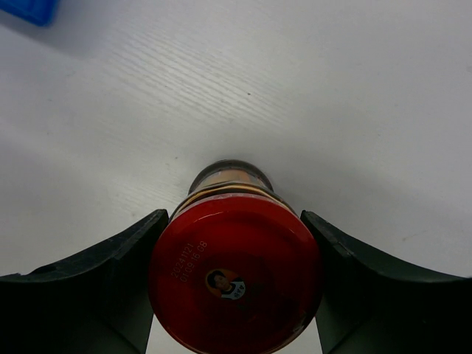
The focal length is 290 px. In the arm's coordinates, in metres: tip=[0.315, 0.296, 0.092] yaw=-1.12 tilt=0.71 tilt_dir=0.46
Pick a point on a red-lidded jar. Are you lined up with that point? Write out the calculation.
Red-lidded jar: pixel (237, 273)
Going straight down, the gripper lands at: (233, 216)
Error right in the picture ~ 0.002 m
Error up in the picture ~ -0.004 m
Picture right, in the arm's axes = (cos(yaw), sin(yaw)) = (cos(-1.12), sin(-1.12)) = (0.436, -0.900)
Picture up, in the arm's axes = (-sin(yaw), cos(yaw)) = (0.900, 0.436)
Move = error right * picture right + error up * picture up = 0.002 * (0.436, -0.900) + (-0.004) * (0.900, 0.436) = (-0.003, -0.004) m
Target = tip + move = (0.315, 0.296) + (-0.003, -0.004) = (0.312, 0.292) m
Distance to move = sqrt((-0.003)**2 + (-0.004)**2) = 0.005 m
Lined up (within 0.02 m)? 0.005 < 0.02, so yes
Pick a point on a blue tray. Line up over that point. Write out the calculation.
Blue tray: pixel (40, 16)
Going straight down, the gripper lands at: (233, 216)
Error right in the picture ~ -0.138 m
Error up in the picture ~ 0.127 m
Picture right, in the arm's axes = (cos(yaw), sin(yaw)) = (cos(-1.12), sin(-1.12)) = (0.436, -0.900)
Picture up, in the arm's axes = (-sin(yaw), cos(yaw)) = (0.900, 0.436)
Move = error right * picture right + error up * picture up = -0.138 * (0.436, -0.900) + 0.127 * (0.900, 0.436) = (0.054, 0.180) m
Target = tip + move = (0.315, 0.296) + (0.054, 0.180) = (0.369, 0.476) m
Distance to move = sqrt(0.054**2 + 0.180**2) = 0.188 m
Already lined up (within 0.02 m)? 0.188 >= 0.02, so no
